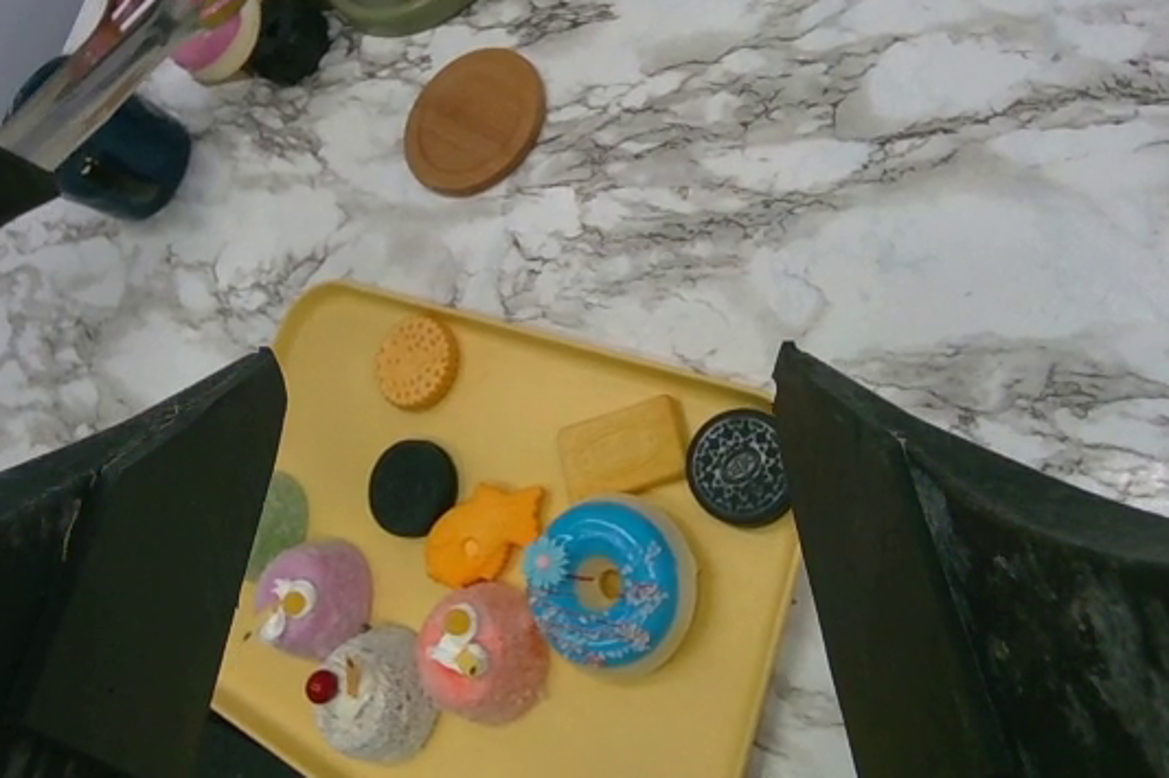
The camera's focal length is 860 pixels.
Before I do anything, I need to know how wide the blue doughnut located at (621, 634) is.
0.064 m
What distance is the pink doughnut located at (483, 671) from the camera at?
0.340 m
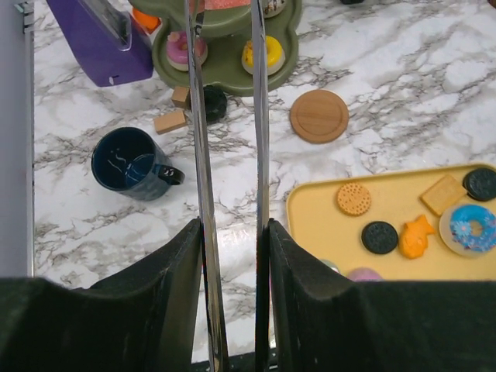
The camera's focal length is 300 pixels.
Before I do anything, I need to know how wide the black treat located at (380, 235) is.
0.048 m
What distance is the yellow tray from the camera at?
0.427 m
